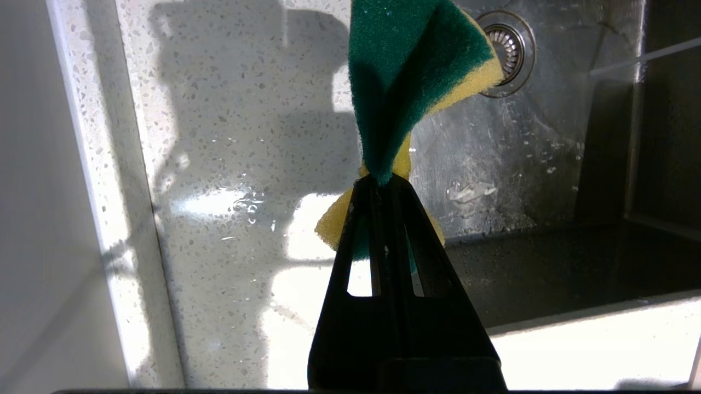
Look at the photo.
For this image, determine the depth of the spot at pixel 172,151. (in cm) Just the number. 24.1
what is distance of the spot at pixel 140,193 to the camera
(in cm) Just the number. 22.8
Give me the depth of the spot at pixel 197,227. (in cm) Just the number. 25.4
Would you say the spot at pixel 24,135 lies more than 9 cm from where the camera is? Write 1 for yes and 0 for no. 1
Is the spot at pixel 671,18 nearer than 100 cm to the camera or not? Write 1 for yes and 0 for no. 1
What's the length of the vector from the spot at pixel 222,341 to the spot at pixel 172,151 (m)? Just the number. 0.147
